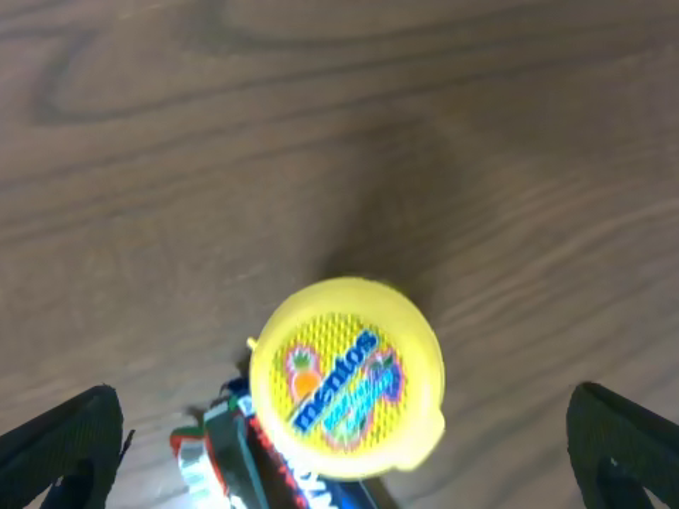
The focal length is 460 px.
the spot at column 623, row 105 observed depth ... 8.1in.
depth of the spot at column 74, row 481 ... 3.2in.
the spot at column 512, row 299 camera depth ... 8.3in.
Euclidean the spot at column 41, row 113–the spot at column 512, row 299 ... 9.9in.
